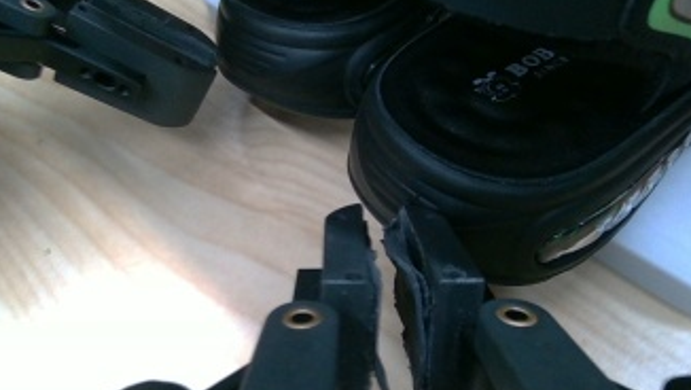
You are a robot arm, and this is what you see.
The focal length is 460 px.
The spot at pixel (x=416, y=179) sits 3 inches from the camera.
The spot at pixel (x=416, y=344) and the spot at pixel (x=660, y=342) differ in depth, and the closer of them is the spot at pixel (x=416, y=344).
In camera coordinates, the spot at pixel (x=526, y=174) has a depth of 3 inches.
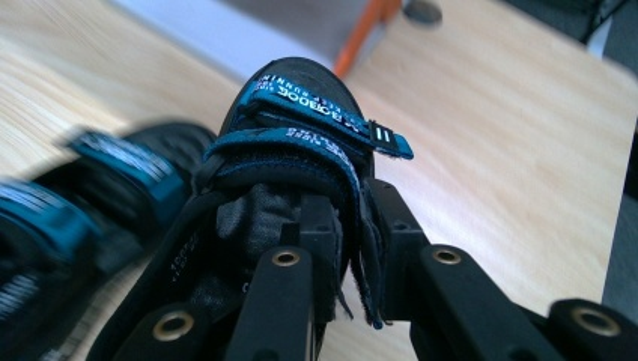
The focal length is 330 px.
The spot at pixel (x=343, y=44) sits 12 inches from the camera.
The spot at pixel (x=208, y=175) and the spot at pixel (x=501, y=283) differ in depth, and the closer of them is the spot at pixel (x=208, y=175).
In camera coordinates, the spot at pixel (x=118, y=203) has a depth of 7 inches.
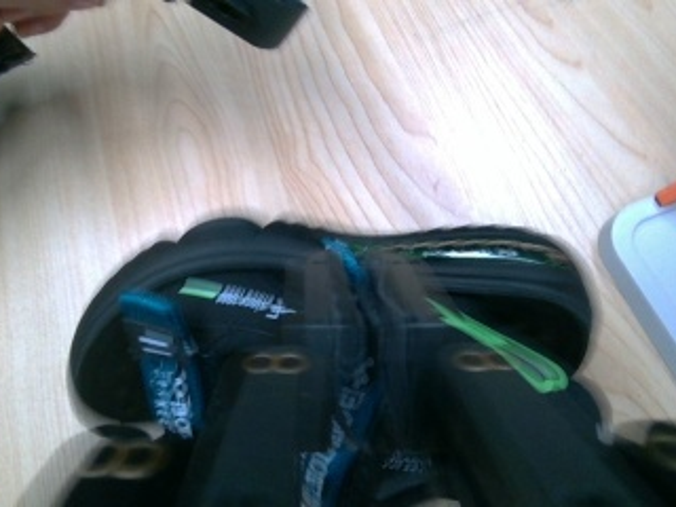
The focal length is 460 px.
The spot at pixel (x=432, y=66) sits 11 inches from the camera.
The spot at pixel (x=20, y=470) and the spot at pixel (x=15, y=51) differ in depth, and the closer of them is the spot at pixel (x=20, y=470).
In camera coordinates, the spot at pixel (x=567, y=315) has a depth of 6 inches.
